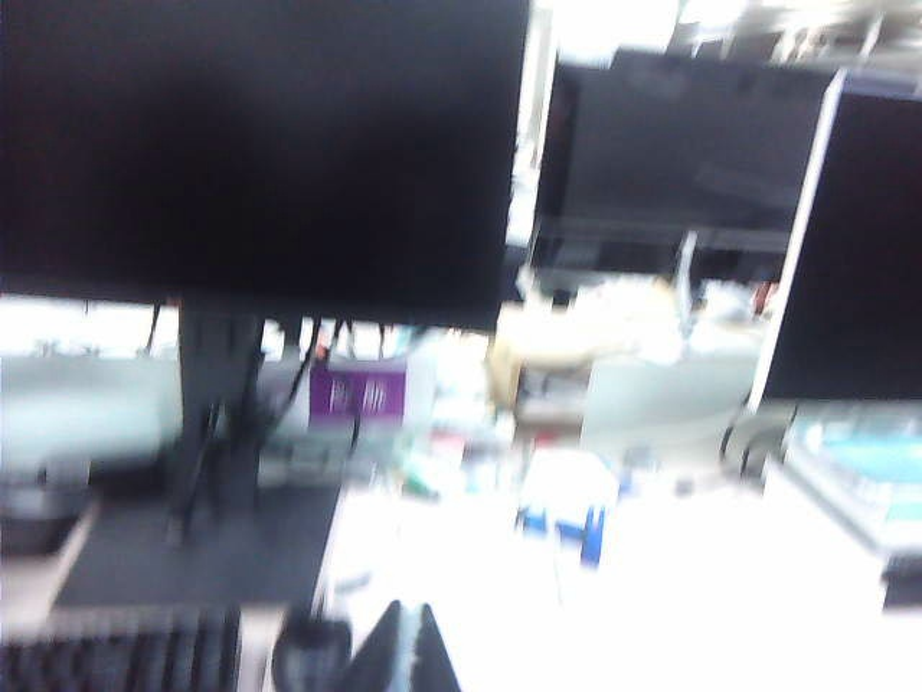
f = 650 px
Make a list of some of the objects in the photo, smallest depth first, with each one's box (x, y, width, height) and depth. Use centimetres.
1. black keyboard: [0, 611, 239, 81]; 49.4 cm
2. black computer mouse: [271, 607, 81, 85]; 51.1 cm
3. black computer monitor: [0, 0, 527, 329]; 51.1 cm
4. black computer monitor: [752, 79, 170, 326]; 65.3 cm
5. purple box: [310, 363, 96, 61]; 77.0 cm
6. black computer monitor: [532, 52, 298, 229]; 90.1 cm

